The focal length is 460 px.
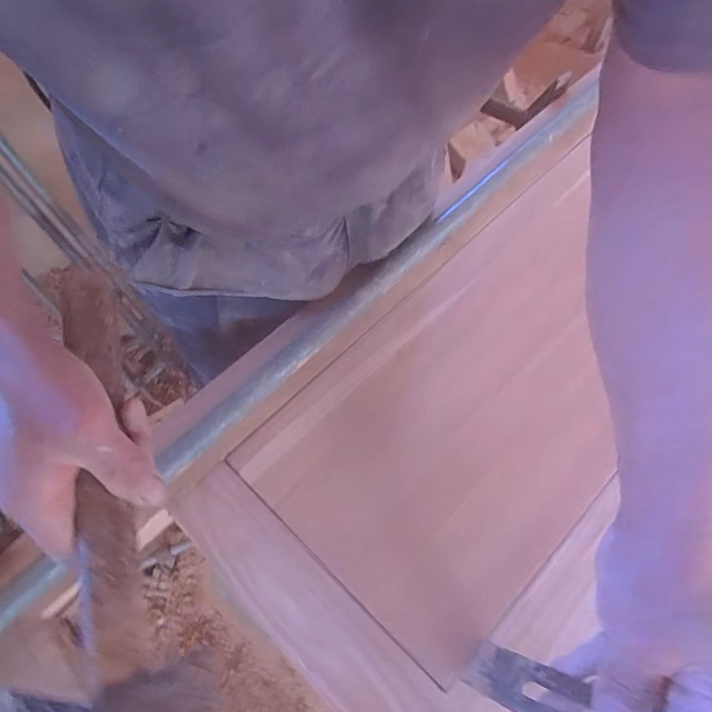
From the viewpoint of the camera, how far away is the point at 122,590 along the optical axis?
0.218m

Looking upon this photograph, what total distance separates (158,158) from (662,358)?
0.307 metres

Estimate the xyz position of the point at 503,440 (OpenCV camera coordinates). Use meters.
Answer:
(0.141, 0.084, 0.452)

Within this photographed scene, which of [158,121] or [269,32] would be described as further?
[158,121]

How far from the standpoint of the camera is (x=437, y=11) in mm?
238

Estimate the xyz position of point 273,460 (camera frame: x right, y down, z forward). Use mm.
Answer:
(-82, 104, 436)

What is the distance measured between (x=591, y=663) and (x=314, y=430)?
0.282m

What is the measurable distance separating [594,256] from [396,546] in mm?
267

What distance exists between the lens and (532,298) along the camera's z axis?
1.794 ft

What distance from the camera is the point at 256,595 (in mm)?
371

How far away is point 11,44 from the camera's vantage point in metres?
0.206

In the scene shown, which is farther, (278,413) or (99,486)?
(278,413)

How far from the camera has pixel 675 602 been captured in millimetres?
234

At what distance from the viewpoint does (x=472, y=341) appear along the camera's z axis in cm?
51.8

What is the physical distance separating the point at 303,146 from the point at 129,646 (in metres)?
0.299

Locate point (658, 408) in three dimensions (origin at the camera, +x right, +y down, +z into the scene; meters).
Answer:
(0.164, 0.031, 0.266)

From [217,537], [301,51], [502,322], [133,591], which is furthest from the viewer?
[502,322]

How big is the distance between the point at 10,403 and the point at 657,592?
0.338 metres

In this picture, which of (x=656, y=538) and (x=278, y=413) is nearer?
(x=656, y=538)

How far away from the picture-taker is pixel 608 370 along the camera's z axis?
0.291 metres

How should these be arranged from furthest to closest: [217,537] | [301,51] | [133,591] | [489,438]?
[489,438] → [217,537] → [301,51] → [133,591]

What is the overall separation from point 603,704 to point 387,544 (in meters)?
0.182

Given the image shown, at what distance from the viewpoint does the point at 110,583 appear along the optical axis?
21.6cm
